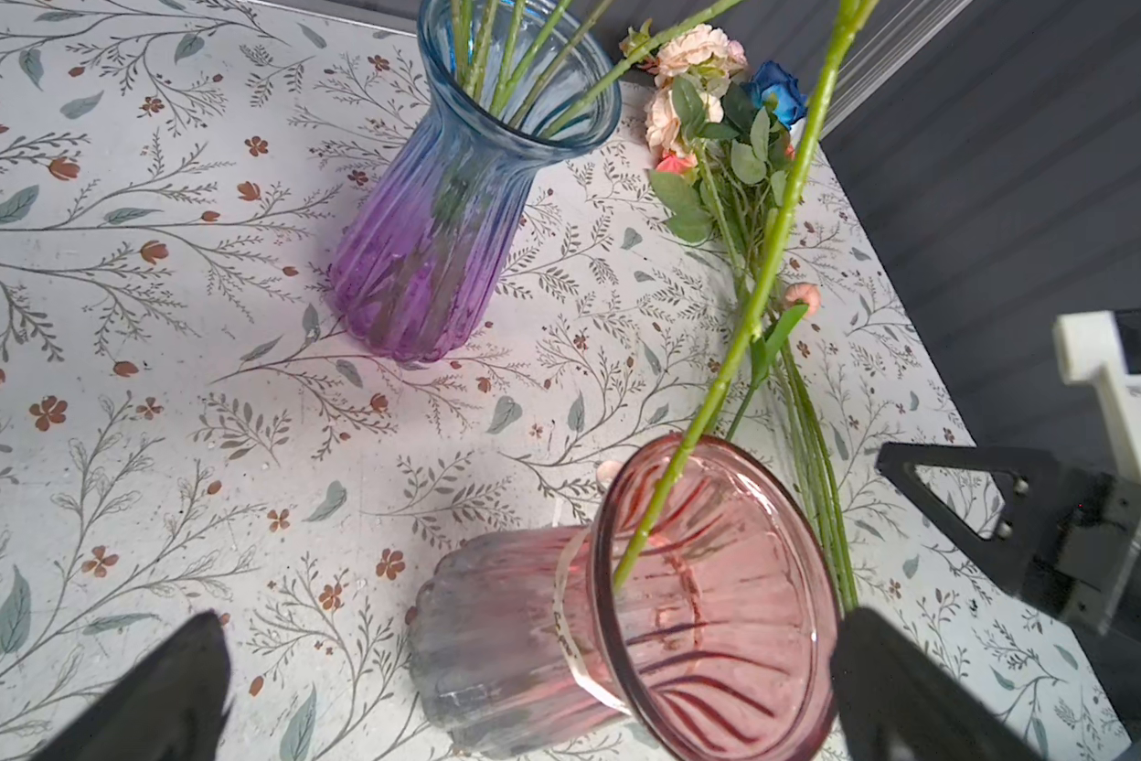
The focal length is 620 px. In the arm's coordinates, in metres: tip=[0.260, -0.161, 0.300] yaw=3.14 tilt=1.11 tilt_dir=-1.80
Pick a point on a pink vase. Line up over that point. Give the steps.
Pink vase: pixel (734, 641)
Going straight down, the gripper lands at: (290, 719)
Gap right in the picture ≈ 0.135 m
Gap up in the picture ≈ 0.018 m
Picture right, in the arm's axes = (cos(yaw), sin(yaw)) = (cos(3.14), sin(3.14)) = (-1.000, 0.002)
Picture up, in the arm's axes = (-sin(yaw), cos(yaw)) = (-0.002, -1.000)
Move = gap right × picture right + gap up × picture up = 0.135 × (-1.000, 0.002) + 0.018 × (-0.002, -1.000) = (-0.135, -0.018) m
New position = tip + move = (0.260, -0.161) + (-0.135, -0.018) = (0.125, -0.179) m
Length of the move = √((-0.135)² + (-0.018)²) = 0.136 m
Lined up before moving (within 0.02 m)? 0.136 ≥ 0.02, so no
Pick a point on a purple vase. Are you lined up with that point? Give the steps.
Purple vase: pixel (423, 249)
Going straight down, the gripper lands at: (290, 719)
Gap right in the picture ≈ 0.016 m
Gap up in the picture ≈ 0.198 m
Picture right, in the arm's axes = (cos(yaw), sin(yaw)) = (cos(3.14), sin(3.14)) = (-1.000, 0.002)
Picture up, in the arm's axes = (-sin(yaw), cos(yaw)) = (-0.002, -1.000)
Move = gap right × picture right + gap up × picture up = 0.016 × (-1.000, 0.002) + 0.198 × (-0.002, -1.000) = (-0.016, -0.198) m
New position = tip + move = (0.260, -0.161) + (-0.016, -0.198) = (0.244, -0.359) m
Length of the move = √((-0.016)² + (-0.198)²) = 0.199 m
Lined up (within 0.02 m)? 0.199 ≥ 0.02, so no
